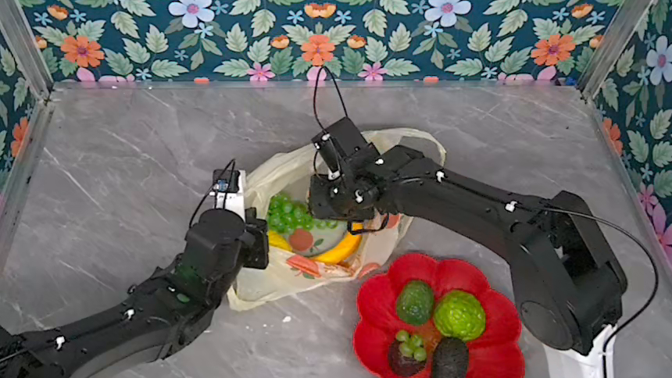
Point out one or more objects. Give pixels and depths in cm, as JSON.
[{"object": "dark fake mangosteen", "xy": [407, 354], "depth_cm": 82.0}, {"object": "dark purple fake avocado", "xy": [448, 355], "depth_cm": 82.8}, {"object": "green fake lime", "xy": [459, 313], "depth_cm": 84.7}, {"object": "green fake avocado", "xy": [414, 300], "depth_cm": 87.5}]
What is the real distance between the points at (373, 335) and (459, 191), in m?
0.353
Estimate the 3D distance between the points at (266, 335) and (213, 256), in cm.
28.4
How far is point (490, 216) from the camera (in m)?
0.583
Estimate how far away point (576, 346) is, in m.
0.528
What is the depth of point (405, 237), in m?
0.967
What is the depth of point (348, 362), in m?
0.871
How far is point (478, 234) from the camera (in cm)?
60.5
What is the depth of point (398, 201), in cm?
69.5
